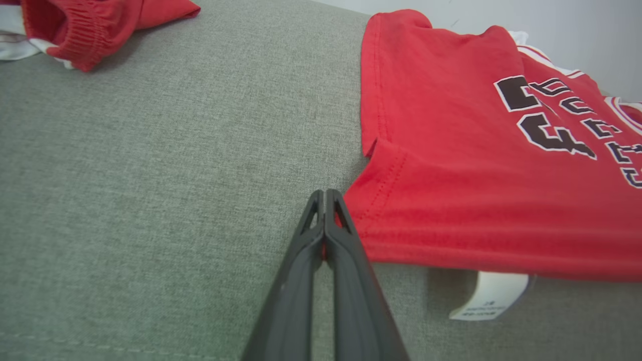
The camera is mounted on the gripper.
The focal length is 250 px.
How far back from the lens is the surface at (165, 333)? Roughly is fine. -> I'd say 10 centimeters.
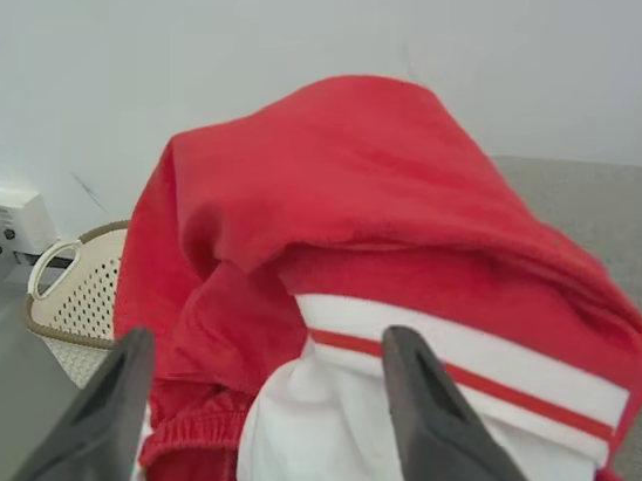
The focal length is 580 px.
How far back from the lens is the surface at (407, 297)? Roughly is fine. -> I'd say 12 centimeters.
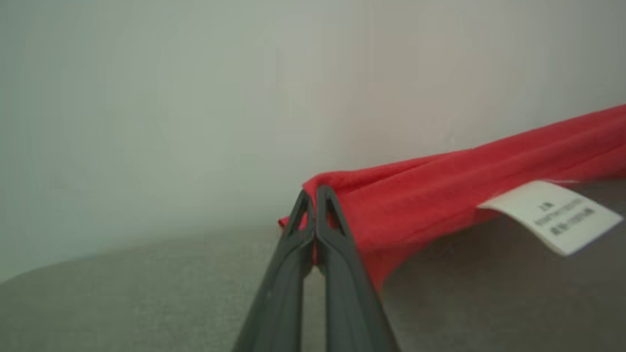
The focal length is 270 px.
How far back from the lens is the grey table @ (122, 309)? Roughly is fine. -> I'd say 18 centimeters.
